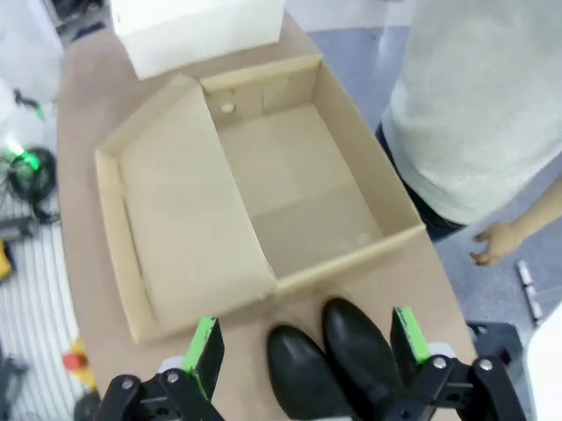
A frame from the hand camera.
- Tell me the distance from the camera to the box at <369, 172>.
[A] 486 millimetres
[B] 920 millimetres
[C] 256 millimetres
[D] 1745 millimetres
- A
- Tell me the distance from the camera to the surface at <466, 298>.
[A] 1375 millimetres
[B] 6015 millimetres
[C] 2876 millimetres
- A
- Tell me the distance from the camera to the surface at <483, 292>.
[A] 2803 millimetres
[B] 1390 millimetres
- B
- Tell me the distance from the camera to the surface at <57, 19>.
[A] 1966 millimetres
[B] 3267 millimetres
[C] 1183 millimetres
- A
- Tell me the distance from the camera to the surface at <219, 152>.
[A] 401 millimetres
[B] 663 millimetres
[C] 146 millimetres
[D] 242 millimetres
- A
